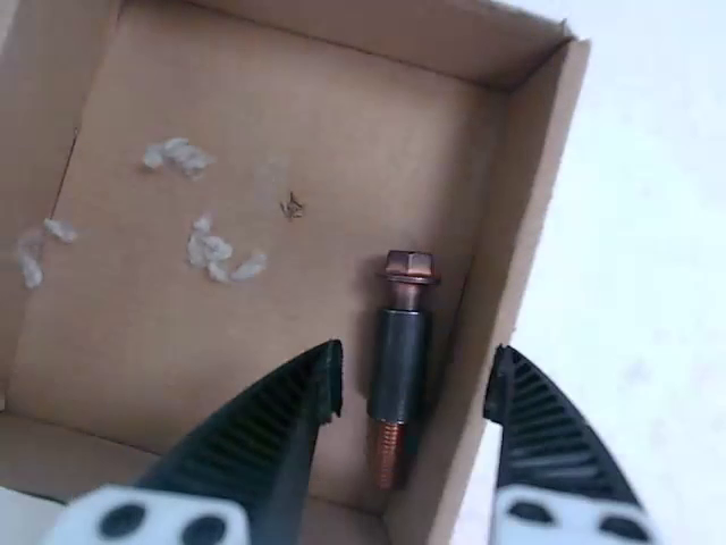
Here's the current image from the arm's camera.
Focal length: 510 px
Say the depth of the box at pixel x=533, y=216.
14.2 cm
Tell me the distance from the viewpoint to the surface at x=380, y=374.
16.9 cm
Depth estimate for the surface at x=584, y=318, please.
18.1 cm
depth from camera for the surface at x=590, y=311
18.1 cm
Distance of the surface at x=62, y=38 from the lens?
16.0 cm
What depth would a depth sensor at the camera report for the surface at x=272, y=23?
17.7 cm
Is the gap between the camera and the surface at x=318, y=219 smaller than 40 cm? Reply YES or NO.
YES
